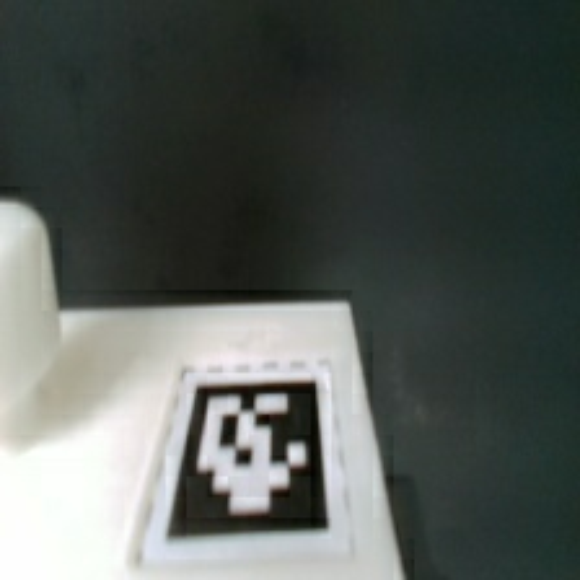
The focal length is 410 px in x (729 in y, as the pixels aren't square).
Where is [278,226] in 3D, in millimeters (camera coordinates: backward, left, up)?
(-132, 5, 11)

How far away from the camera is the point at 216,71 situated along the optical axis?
0.120 meters

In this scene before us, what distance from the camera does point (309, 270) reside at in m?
0.135

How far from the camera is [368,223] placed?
0.431 ft

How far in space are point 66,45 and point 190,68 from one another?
0.036 meters

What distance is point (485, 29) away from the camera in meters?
0.118

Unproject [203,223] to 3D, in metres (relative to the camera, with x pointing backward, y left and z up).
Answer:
(-0.131, 0.029, 0.011)

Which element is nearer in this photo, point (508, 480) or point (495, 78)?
point (495, 78)

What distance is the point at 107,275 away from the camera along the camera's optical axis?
5.31 inches

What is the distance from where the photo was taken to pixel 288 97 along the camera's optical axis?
4.82 inches

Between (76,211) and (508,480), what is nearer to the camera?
(76,211)

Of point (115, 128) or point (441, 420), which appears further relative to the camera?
point (441, 420)

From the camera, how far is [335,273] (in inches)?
5.33

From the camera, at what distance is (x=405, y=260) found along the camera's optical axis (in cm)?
13.5

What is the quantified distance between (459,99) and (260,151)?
0.199ft

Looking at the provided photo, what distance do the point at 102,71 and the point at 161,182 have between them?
0.079 ft

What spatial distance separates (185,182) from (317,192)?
1.63 inches

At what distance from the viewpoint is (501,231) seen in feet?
0.435

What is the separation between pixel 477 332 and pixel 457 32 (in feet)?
0.188

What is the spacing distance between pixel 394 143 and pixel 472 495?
8.4 cm

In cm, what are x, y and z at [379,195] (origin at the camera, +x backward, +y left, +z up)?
(-12.9, -2.7, 1.6)
